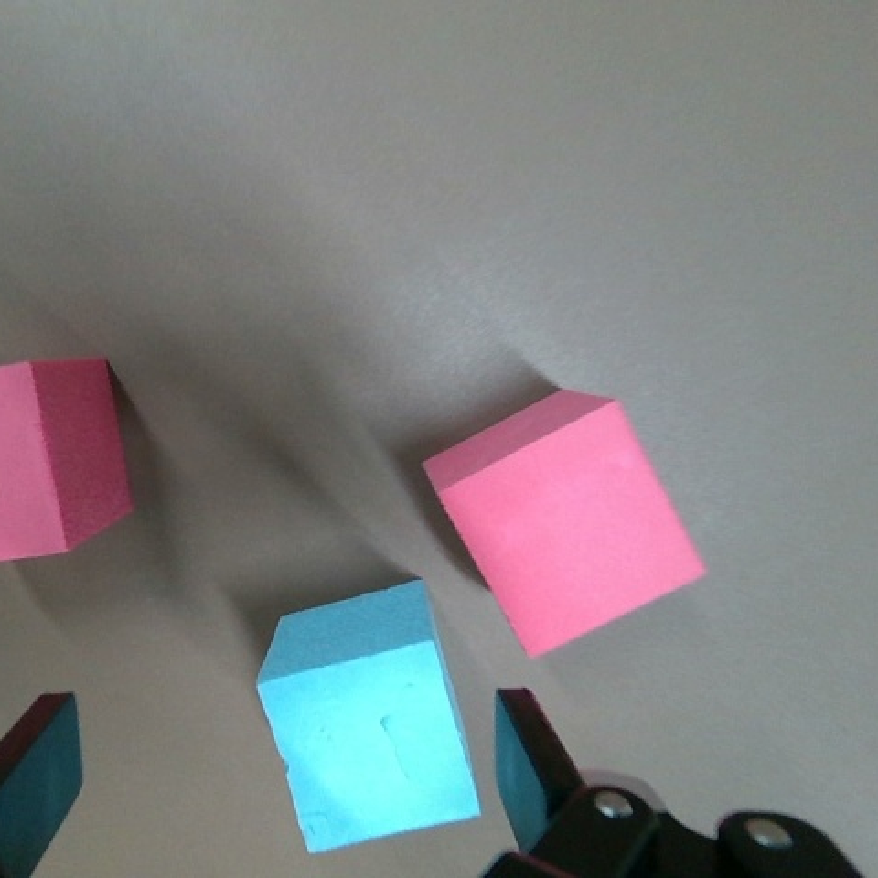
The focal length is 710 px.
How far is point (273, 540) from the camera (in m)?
0.273
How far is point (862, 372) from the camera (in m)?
0.251
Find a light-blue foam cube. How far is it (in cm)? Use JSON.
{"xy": [366, 732], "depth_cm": 21.9}
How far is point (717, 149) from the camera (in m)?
0.244
